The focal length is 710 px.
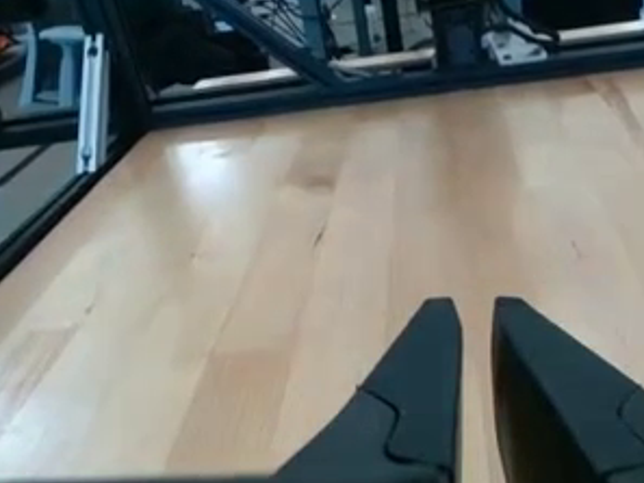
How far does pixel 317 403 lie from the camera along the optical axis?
34.2 centimetres

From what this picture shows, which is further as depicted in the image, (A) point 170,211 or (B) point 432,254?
(A) point 170,211

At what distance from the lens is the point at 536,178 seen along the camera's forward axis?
506 millimetres

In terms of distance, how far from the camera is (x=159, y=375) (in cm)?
38.9

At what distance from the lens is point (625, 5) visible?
105.04 inches

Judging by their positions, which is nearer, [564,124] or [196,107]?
[564,124]

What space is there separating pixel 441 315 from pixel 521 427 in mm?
19

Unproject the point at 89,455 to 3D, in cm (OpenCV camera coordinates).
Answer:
(-10.6, 9.9, 34.6)

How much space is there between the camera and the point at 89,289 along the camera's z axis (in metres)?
0.493

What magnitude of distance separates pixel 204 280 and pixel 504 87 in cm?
39.2

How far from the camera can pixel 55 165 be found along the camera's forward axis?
77.5 centimetres

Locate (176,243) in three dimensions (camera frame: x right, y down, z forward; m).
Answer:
(-0.103, 0.001, 0.527)

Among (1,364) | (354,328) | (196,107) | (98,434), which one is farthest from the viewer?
(196,107)

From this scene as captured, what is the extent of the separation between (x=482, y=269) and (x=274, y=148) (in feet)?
1.002

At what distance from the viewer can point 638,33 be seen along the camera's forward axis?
2.426ft

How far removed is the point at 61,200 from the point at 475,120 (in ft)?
1.222

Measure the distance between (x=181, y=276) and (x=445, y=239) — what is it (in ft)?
0.579

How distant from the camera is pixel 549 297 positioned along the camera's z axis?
1.231ft

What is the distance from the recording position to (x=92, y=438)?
0.356 m

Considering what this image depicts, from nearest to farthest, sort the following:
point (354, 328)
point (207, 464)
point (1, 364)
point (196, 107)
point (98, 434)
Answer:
point (207, 464)
point (98, 434)
point (354, 328)
point (1, 364)
point (196, 107)

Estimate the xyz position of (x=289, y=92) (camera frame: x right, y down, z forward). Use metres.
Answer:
(-0.032, -0.159, 0.753)

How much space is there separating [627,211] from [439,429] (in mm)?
419

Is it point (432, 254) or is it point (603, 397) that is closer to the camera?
point (603, 397)
